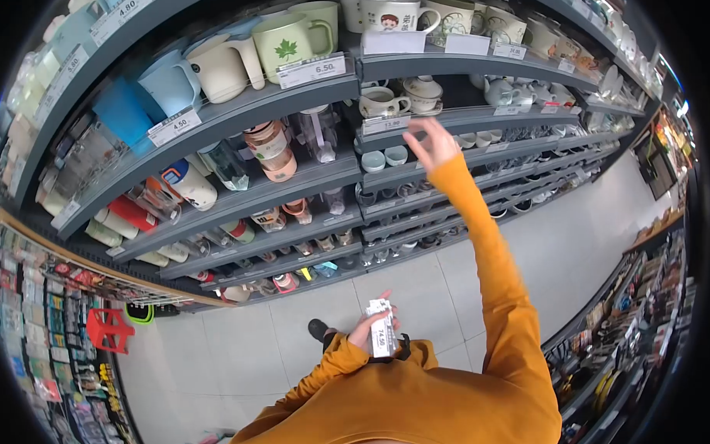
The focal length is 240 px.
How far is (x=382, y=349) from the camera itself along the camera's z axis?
41.9 cm

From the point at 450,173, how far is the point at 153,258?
98.0 centimetres

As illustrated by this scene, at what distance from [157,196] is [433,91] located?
0.72m

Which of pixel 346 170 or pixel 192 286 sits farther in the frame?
pixel 192 286

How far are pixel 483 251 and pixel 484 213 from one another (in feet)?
0.20

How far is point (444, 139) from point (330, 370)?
0.46 m

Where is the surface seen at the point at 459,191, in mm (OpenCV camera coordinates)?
(159, -47, 333)

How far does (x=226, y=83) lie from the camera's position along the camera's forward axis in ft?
0.92

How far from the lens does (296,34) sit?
239mm

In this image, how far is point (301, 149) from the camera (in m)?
0.57

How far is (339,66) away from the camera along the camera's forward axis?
29.5 centimetres

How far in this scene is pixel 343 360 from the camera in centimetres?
39.5

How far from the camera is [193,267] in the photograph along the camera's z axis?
0.79 metres

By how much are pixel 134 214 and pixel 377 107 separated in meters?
0.73

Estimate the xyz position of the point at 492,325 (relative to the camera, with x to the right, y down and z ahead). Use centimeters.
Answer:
(23.4, 17.3, 32.3)

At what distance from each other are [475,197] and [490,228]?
0.180ft

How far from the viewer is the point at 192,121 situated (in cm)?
27.7

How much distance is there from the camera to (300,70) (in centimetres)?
28.5

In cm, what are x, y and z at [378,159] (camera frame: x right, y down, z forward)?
(6.4, -16.5, 61.6)
